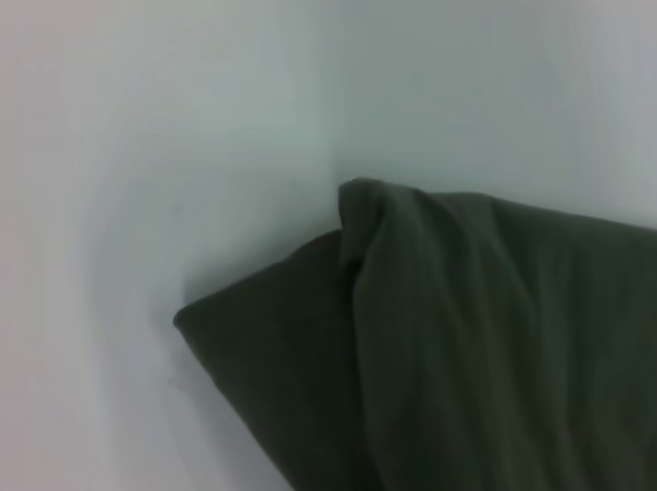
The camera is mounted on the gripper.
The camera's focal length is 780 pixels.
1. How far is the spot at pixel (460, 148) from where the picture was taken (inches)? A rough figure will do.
10
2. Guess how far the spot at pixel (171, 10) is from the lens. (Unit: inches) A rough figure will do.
9
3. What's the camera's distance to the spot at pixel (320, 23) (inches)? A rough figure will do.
10
